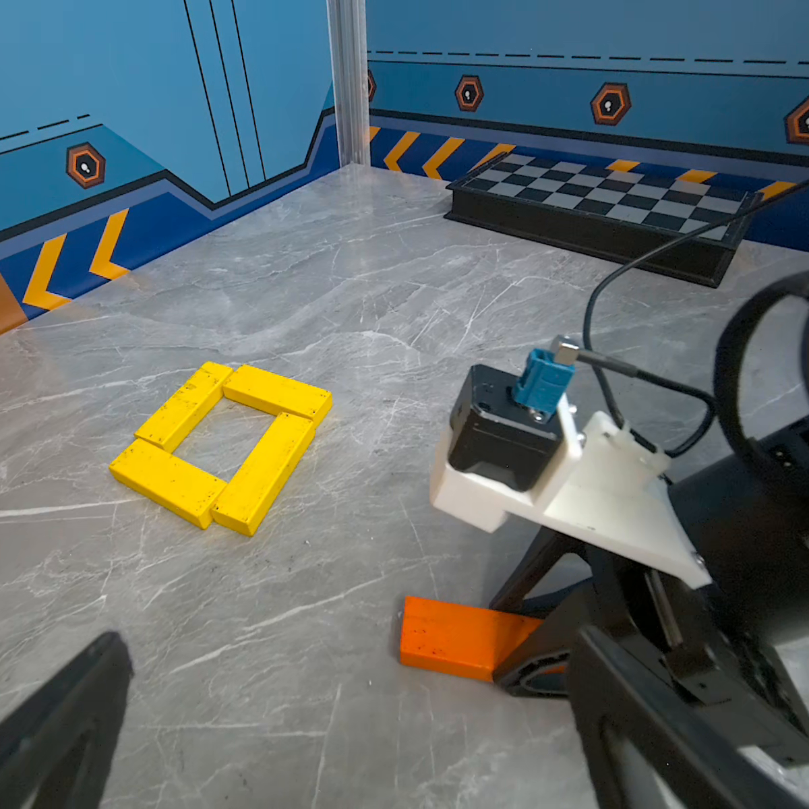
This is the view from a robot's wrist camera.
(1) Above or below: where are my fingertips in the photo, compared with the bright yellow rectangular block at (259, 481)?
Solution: below
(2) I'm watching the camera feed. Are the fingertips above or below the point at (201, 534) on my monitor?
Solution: below
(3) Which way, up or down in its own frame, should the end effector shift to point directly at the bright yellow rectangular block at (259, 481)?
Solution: down
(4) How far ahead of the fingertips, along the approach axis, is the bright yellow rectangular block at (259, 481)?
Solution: 188 mm
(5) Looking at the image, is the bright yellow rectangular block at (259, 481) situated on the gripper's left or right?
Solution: left
